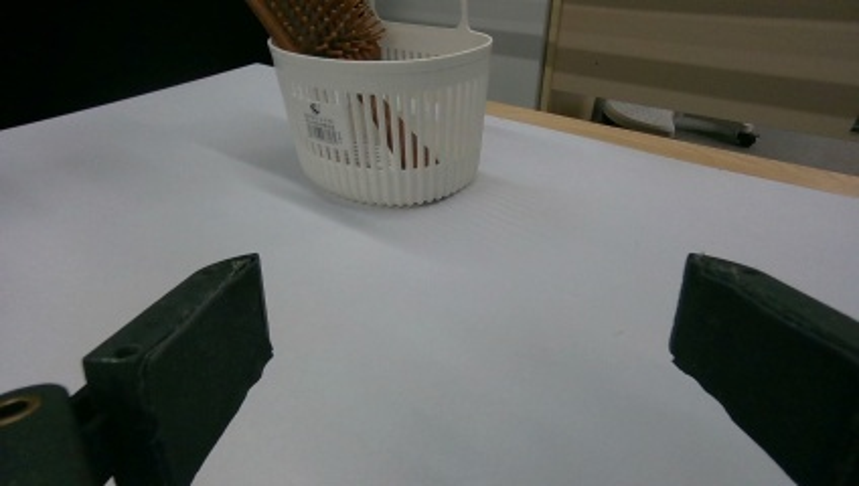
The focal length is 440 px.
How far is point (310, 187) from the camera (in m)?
0.342
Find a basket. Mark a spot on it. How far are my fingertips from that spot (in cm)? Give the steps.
Where the fingertips would meet: pixel (463, 268), depth: about 11.2 cm
Basket: pixel (383, 116), depth: about 27.1 cm
Ahead = object depth - fingertip depth = 27.1 - 11.2 = 15.9 cm
Right of the fingertips: about -3.6 cm
Down from the fingertips: about -8.4 cm
Straight-line distance = sqrt(ahead^2 + right^2 + down^2) = sqrt(15.9^2 + (-3.6)^2 + (-8.4)^2) = 18.3 cm
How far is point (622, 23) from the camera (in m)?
1.250
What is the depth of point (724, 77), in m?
1.182
